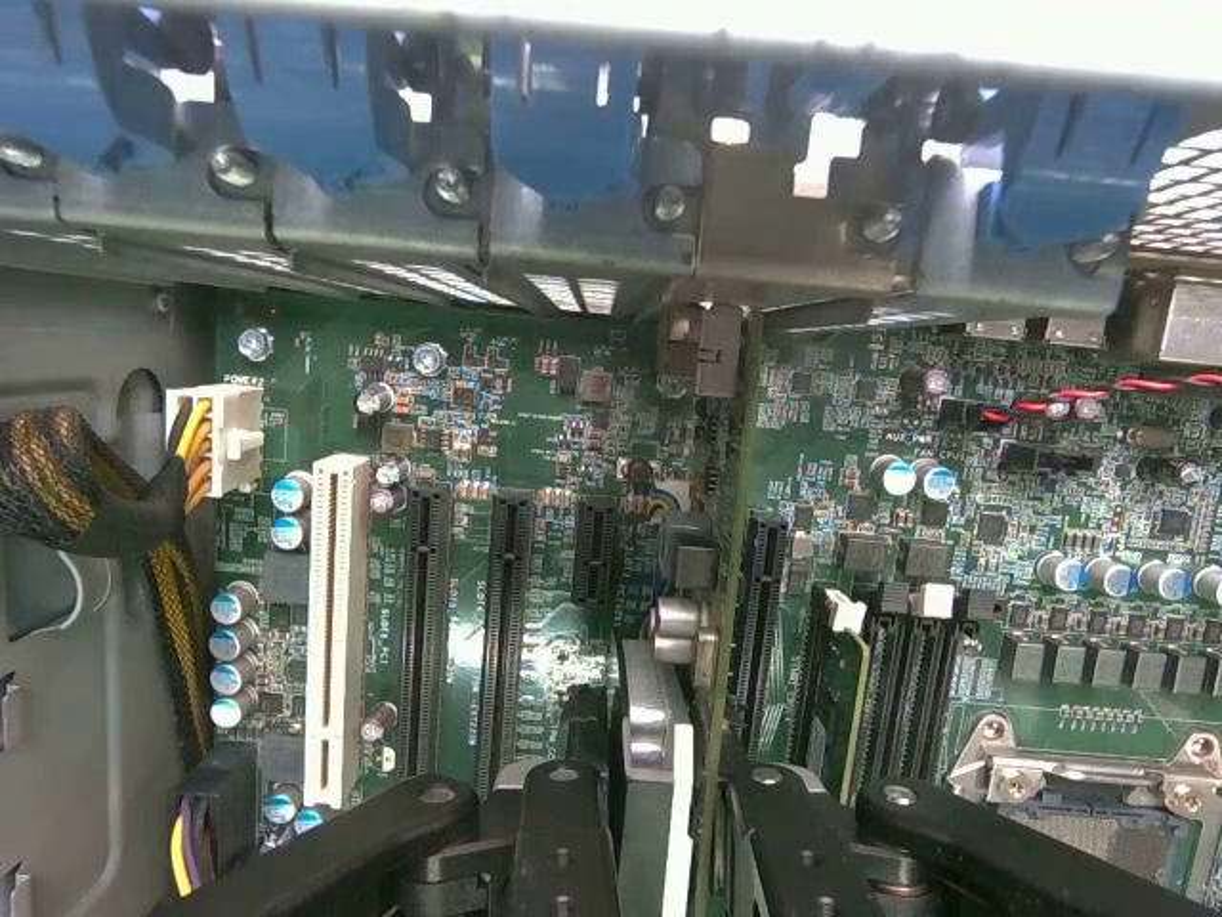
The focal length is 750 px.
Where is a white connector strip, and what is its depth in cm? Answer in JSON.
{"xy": [340, 631], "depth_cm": 17.9}
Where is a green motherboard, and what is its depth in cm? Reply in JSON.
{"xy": [554, 459], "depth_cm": 18.5}
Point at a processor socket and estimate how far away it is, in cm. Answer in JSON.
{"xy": [1089, 784], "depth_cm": 19.6}
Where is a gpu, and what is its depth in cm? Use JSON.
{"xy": [655, 747], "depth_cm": 11.8}
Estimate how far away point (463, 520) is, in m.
0.186
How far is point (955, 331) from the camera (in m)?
0.174
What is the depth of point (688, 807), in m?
0.116
